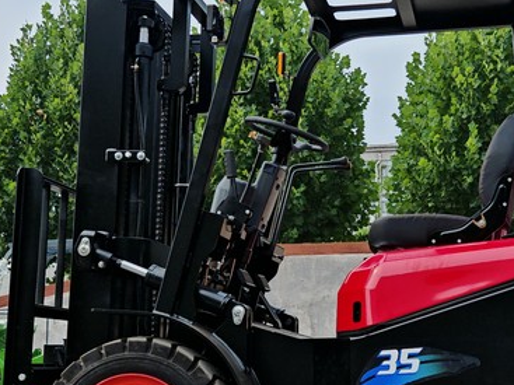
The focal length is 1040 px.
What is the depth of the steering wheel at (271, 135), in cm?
406.3
